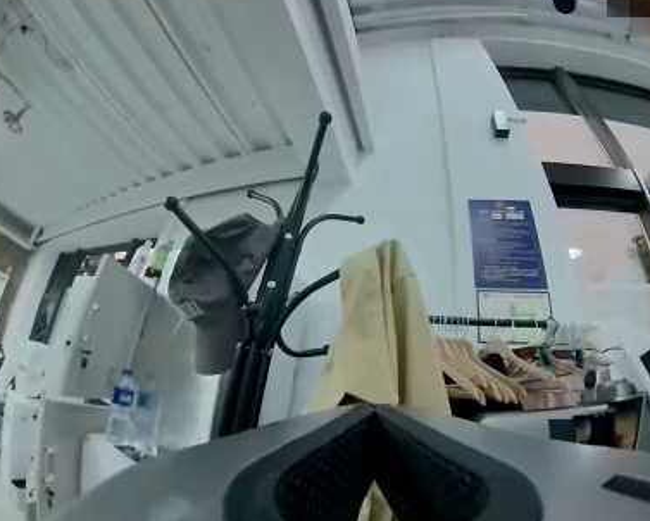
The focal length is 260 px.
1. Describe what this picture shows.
A tilted, low view of a white-walled room shows a black coat stand holding a grey cap and a pale yellow cloth, with a rail of hangers, wall posters, white cabinets and plastic bottles around it.
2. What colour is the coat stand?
The coat stand is black.
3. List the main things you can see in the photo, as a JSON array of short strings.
["coat stand", "cap", "cloth or garment", "clothes hangers", "hanging rail", "wall posters", "plastic bottles", "cabinets", "windows"]
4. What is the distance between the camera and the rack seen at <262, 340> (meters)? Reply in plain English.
Roughly 0.383 m.
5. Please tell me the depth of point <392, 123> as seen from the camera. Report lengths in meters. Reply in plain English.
Close to 1.605 m.
